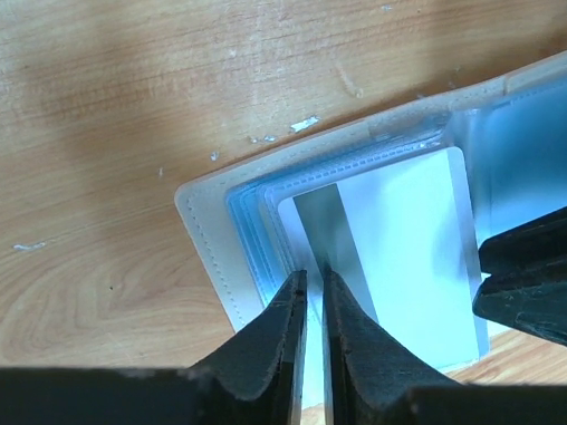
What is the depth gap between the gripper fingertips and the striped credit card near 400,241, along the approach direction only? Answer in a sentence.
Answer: Looking down the gripper's axis, the fingertips are behind the striped credit card near 400,241 by 0.011 m.
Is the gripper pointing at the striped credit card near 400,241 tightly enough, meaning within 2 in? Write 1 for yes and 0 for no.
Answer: 1
